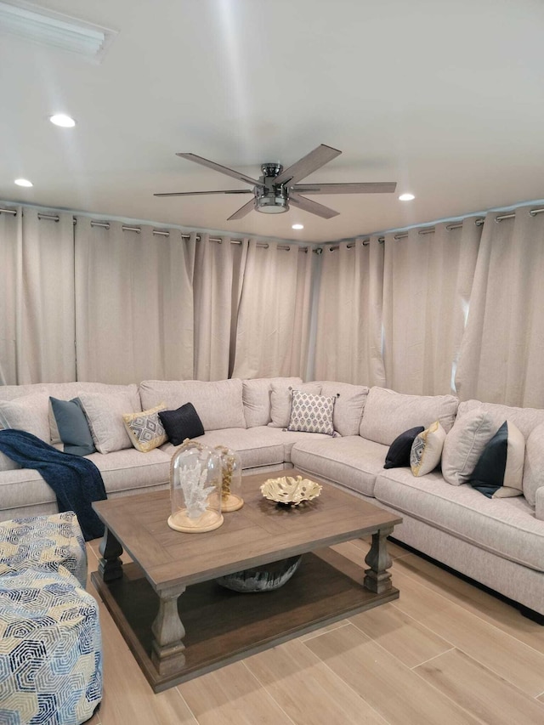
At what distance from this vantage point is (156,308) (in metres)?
4.68

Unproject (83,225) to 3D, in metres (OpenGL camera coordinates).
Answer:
(-1.68, 1.22, -4.27)

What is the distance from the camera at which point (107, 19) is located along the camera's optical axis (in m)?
1.59

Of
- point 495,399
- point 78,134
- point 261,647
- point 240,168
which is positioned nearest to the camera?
point 261,647

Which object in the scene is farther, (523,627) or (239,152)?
(239,152)

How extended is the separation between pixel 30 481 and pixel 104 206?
2.34 m

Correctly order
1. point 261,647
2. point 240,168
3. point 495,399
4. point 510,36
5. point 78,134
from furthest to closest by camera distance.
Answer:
1. point 495,399
2. point 240,168
3. point 78,134
4. point 261,647
5. point 510,36

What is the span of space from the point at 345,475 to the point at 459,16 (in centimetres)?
273

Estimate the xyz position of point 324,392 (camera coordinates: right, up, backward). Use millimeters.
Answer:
(511, -291, -4680)

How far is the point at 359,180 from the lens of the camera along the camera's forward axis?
3.20 meters

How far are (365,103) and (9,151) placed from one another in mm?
2101

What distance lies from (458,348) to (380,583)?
7.51 ft

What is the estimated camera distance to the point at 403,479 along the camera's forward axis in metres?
3.07

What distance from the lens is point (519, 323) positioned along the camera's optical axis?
12.2ft

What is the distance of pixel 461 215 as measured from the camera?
13.4 ft

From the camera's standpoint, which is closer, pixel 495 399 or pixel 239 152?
pixel 239 152

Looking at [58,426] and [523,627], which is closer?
[523,627]

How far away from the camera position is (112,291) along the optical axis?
14.6 ft

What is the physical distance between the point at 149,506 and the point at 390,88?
230 cm

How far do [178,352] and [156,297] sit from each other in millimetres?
571

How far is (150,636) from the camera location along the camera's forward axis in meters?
2.14

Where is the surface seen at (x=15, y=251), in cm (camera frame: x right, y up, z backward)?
(-214, 93, -400)

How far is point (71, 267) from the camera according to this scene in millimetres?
4266
